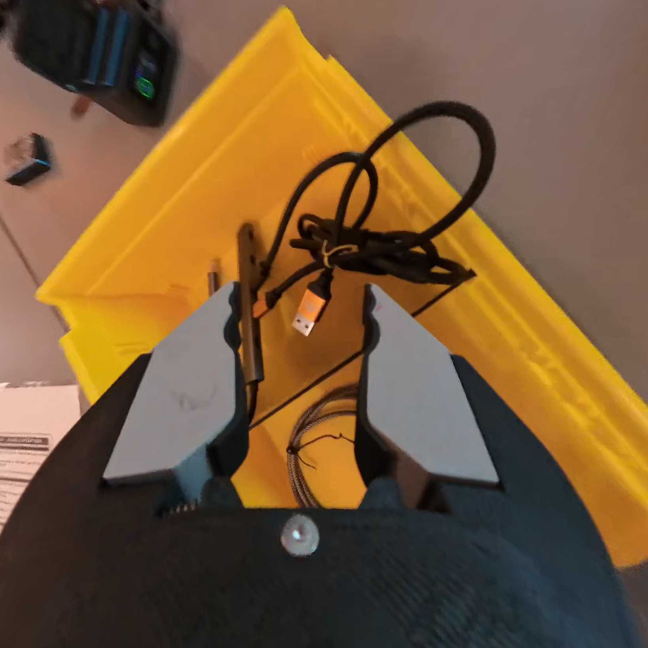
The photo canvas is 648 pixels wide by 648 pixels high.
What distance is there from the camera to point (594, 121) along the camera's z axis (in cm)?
19.6

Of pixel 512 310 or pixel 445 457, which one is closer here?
pixel 445 457

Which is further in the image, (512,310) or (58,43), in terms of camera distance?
(58,43)

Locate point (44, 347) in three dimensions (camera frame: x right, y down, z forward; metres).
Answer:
(-0.309, 0.025, 0.330)

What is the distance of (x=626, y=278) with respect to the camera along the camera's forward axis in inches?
7.71

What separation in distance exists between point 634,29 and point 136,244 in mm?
320

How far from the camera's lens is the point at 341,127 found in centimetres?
16.6

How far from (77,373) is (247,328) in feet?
0.49

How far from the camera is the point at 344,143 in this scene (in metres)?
0.18

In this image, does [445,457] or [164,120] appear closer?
[445,457]

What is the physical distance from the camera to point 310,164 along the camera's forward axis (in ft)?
0.73

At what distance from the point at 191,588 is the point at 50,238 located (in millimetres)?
417

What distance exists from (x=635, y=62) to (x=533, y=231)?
0.10 meters

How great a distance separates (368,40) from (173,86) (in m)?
0.18

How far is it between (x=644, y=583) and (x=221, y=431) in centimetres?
27.4

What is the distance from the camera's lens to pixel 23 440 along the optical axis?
1.127ft

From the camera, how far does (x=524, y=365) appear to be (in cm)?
16.7

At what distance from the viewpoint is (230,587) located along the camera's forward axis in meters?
0.04

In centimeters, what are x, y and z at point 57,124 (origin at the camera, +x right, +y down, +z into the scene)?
(-28.7, -21.5, 31.3)

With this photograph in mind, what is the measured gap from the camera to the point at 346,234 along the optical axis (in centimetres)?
15.6

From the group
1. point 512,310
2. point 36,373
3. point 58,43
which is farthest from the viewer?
point 36,373

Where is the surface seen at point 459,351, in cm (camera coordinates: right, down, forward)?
(8.6, 1.7, 21.3)

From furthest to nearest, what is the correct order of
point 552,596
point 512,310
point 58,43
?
point 58,43 > point 512,310 > point 552,596
